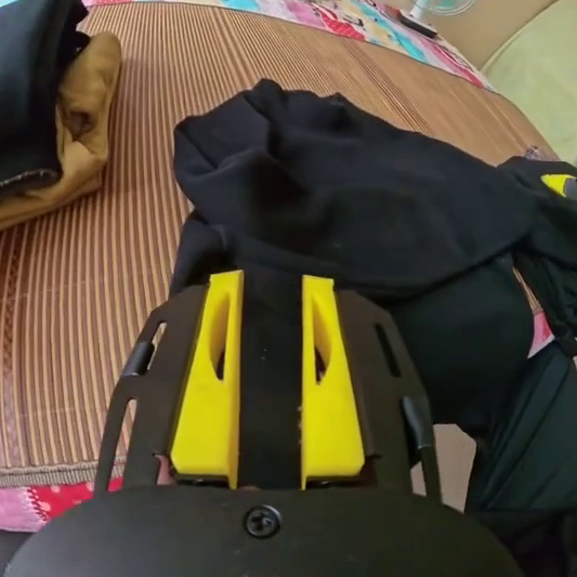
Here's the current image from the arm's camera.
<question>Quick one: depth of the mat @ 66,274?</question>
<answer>21.5 centimetres</answer>
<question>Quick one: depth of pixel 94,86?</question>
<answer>22.9 centimetres</answer>
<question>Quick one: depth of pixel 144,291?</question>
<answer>22.8 centimetres</answer>
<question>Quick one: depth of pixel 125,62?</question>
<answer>35.0 centimetres</answer>
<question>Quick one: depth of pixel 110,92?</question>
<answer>28.1 centimetres</answer>
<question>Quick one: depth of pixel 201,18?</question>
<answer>48.4 centimetres</answer>
